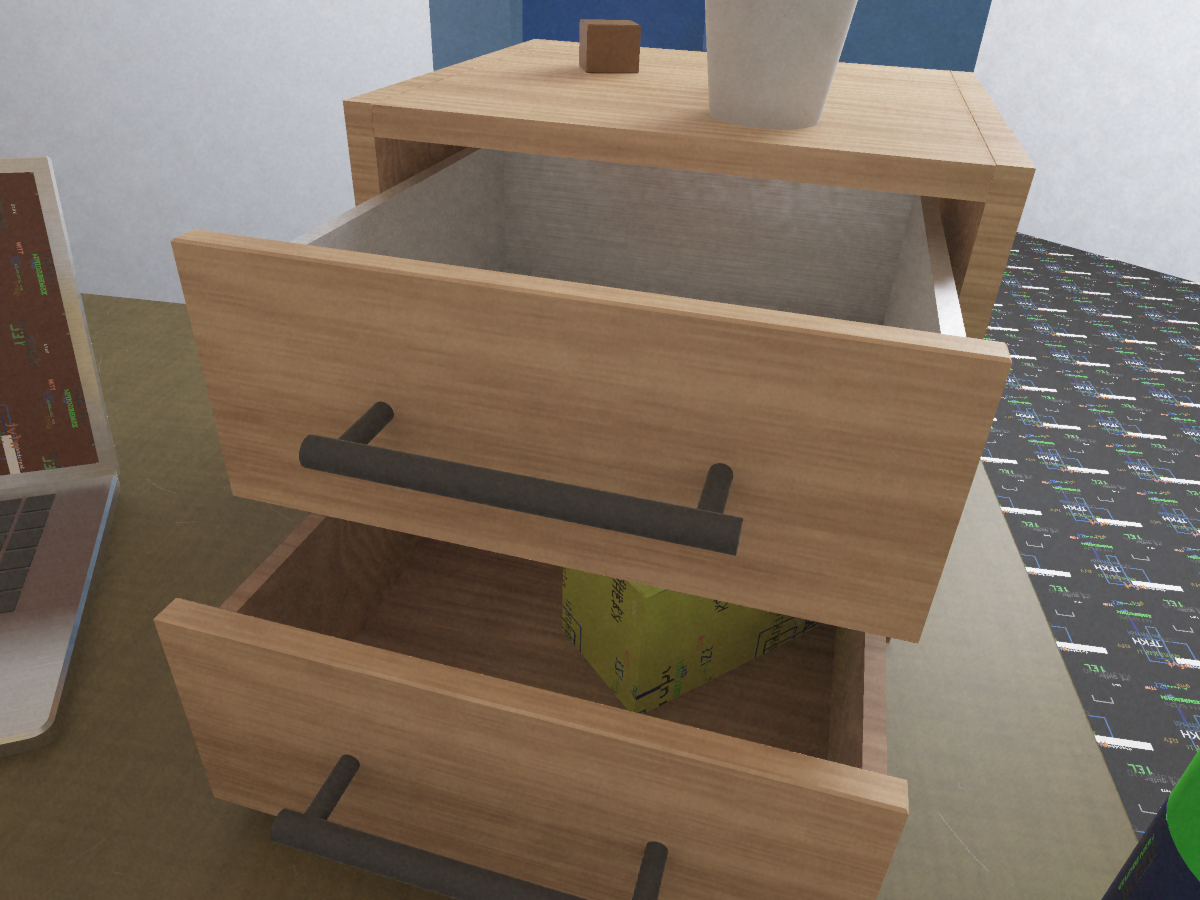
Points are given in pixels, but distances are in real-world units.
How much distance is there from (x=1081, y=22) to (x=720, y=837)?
3.343 m

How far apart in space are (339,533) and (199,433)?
0.962ft

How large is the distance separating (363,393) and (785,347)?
0.468ft

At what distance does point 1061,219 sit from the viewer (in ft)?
9.946

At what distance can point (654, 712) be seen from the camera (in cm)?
39.9

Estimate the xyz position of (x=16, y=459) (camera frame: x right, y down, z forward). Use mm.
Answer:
(-375, 6, 537)

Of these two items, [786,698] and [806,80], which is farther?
[786,698]

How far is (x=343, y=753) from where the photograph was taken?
31.0 centimetres

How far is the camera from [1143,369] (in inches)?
86.36

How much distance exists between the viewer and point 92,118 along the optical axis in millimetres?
1995

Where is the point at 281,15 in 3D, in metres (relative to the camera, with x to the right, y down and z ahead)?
(-0.822, -1.122, 2.157)

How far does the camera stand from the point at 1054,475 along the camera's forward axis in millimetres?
1747

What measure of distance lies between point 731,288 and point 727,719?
0.256m

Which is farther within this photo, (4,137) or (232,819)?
(4,137)

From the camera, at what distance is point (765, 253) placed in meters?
0.497

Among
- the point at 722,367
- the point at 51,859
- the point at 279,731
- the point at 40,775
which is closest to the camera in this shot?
the point at 722,367

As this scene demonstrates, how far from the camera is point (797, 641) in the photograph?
44.2 cm
